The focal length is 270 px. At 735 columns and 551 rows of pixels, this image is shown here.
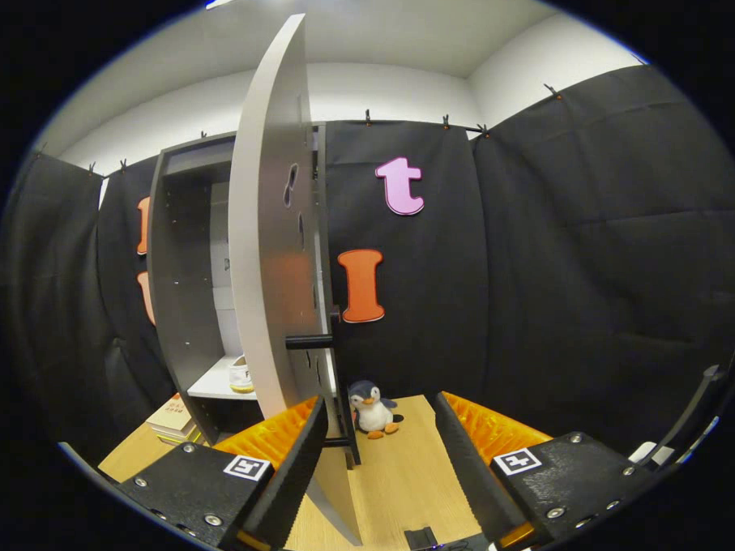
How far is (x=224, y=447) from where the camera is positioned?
76 mm

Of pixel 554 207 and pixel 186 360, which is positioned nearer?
pixel 186 360

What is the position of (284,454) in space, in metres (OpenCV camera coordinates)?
(-0.036, 0.083, 0.081)

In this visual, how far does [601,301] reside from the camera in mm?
623

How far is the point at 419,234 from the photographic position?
3.496 ft

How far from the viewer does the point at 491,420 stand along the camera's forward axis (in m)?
0.10

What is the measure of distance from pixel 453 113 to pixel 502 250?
0.88 meters

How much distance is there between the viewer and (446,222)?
106.3 centimetres

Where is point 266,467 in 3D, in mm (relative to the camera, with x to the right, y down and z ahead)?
(-36, 74, 63)

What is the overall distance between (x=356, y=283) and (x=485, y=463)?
0.99 meters

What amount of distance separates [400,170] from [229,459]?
46.17 inches

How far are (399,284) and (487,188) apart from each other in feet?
2.12

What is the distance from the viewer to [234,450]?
0.07 meters

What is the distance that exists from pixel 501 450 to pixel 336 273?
39.01 inches

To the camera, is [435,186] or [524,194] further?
[435,186]

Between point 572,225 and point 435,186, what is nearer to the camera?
point 572,225

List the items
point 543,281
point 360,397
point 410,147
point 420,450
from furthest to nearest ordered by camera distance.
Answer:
point 410,147 → point 543,281 → point 360,397 → point 420,450

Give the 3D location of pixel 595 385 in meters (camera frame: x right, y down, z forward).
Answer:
(0.801, 0.433, 0.594)

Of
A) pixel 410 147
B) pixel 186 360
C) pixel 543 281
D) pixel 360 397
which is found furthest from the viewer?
pixel 410 147

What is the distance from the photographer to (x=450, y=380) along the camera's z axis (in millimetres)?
1066

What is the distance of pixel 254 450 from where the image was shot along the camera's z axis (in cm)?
8.0

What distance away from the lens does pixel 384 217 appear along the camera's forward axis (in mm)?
1060

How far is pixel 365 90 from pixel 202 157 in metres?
1.04
